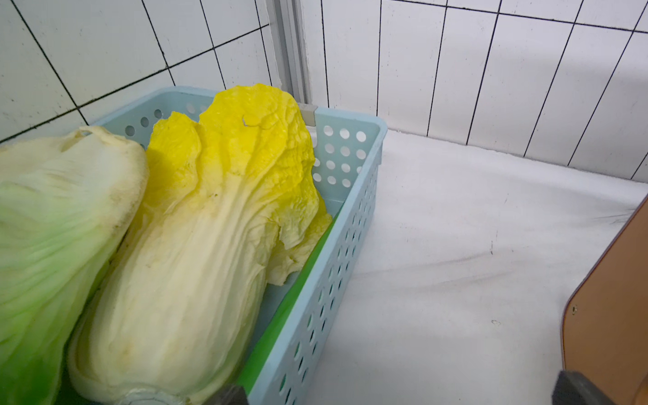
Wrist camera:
Operator: Compute the depth of the spot at (106, 65) in camera coordinates. (Unit: meters) A rough figure will do. Digits only.
Robot: 0.28
Operator: The light blue basket at (345, 210) closer than the spot at (489, 34)? Yes or no?
Robot: yes
Operator: how much farther is the spot at (331, 49) compared to the spot at (157, 351)
(Unit: meters) A rough figure will do. Digits only.
Robot: 0.28
Operator: camera to the spot at (564, 145) distance pls
(Unit: meters) A rough figure will do. Digits only.
Robot: 0.34
Operator: From this vantage point, how far off is the spot at (18, 173)? (Unit: meters) A rough figure will do. Digits only.
Robot: 0.17
Operator: From where this photo was taken, how far away is the spot at (386, 358)? (Unit: meters) A rough figure will do. Digits only.
Robot: 0.19
